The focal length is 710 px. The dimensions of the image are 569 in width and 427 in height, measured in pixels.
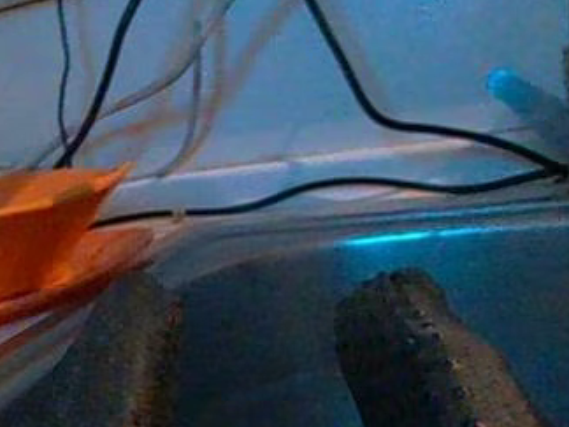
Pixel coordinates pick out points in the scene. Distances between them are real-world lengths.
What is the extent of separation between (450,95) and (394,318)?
0.421 m

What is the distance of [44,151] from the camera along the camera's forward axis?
59.0 cm

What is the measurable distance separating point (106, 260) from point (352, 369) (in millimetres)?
331

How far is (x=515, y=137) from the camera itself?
47.6 cm

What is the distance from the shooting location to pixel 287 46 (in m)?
0.520

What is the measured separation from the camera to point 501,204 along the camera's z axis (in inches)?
17.45

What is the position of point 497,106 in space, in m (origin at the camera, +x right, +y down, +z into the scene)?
(0.139, -0.070, 0.482)

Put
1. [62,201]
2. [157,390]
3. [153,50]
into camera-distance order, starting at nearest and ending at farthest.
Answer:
1. [157,390]
2. [62,201]
3. [153,50]

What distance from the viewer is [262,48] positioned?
52.6 centimetres

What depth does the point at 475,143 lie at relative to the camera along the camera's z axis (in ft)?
1.615

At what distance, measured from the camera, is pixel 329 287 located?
1.476 ft

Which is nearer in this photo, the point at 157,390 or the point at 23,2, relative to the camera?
the point at 157,390

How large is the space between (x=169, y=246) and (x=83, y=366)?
0.395m

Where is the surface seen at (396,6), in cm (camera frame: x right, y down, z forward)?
(7.3, -13.7, 48.5)

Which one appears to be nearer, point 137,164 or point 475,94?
point 475,94

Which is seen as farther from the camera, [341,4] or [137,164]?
[137,164]

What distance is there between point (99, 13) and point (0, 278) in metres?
0.249

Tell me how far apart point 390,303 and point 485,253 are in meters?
0.348

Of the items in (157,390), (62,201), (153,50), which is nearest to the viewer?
(157,390)

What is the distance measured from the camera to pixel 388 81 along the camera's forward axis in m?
0.502

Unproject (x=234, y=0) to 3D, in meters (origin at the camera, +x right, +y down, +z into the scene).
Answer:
(-0.038, -0.154, 0.518)

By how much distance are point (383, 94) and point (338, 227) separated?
106mm

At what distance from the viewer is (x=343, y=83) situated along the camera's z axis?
1.693 ft
